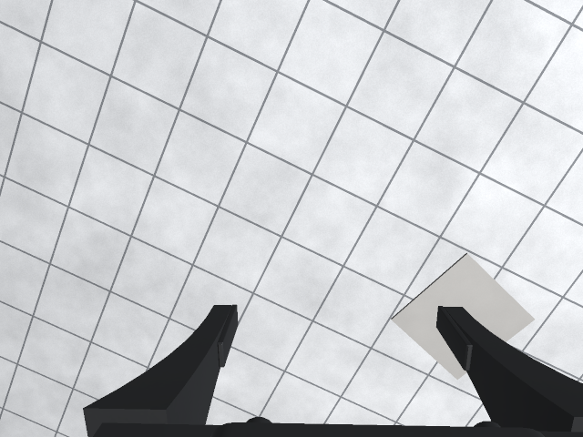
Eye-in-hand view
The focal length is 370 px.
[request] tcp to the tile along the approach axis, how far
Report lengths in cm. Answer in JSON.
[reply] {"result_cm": 17.8}
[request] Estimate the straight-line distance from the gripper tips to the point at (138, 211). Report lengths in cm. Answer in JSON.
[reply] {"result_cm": 23.9}
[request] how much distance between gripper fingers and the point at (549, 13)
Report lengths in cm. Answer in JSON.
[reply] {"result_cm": 27.2}
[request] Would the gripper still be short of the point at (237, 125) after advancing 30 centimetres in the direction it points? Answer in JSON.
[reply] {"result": false}
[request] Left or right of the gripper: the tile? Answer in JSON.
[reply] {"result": "right"}
